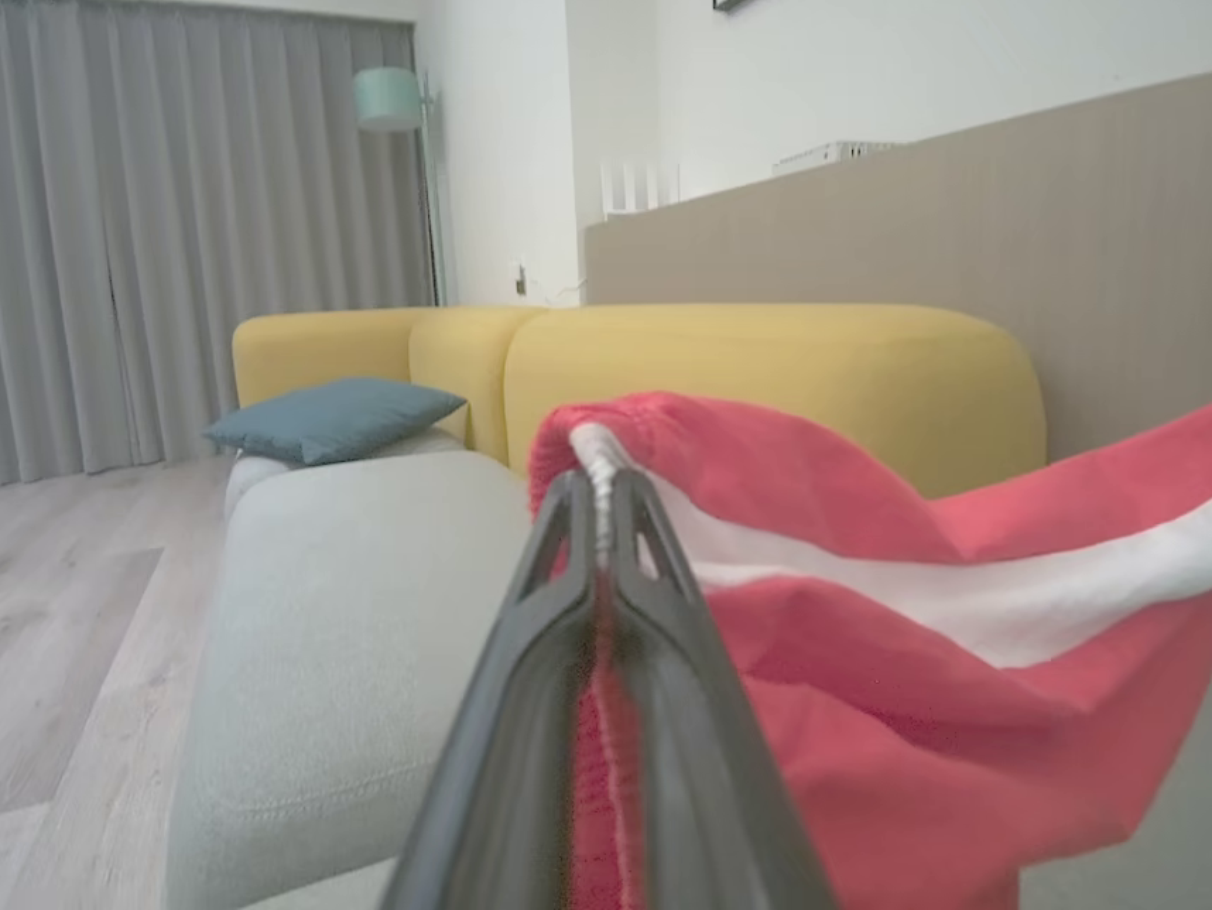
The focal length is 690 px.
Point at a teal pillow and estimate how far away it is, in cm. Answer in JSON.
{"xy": [338, 420], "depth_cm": 160.9}
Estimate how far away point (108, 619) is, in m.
1.586
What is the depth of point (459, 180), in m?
2.883
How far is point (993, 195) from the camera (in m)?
0.814
